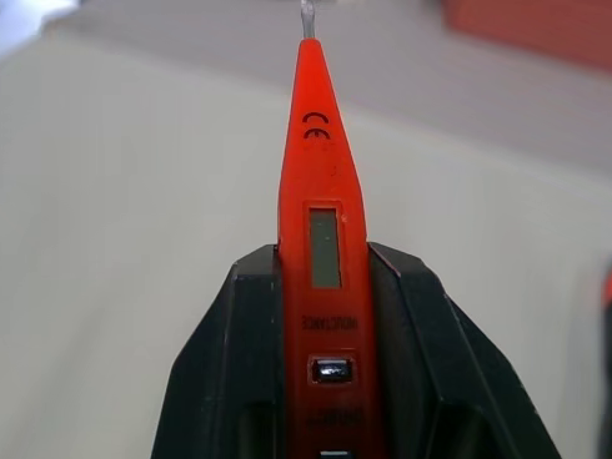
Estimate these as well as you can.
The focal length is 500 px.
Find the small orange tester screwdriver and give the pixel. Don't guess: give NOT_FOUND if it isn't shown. [317, 271]
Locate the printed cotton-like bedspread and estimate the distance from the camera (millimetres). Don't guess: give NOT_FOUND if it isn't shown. NOT_FOUND
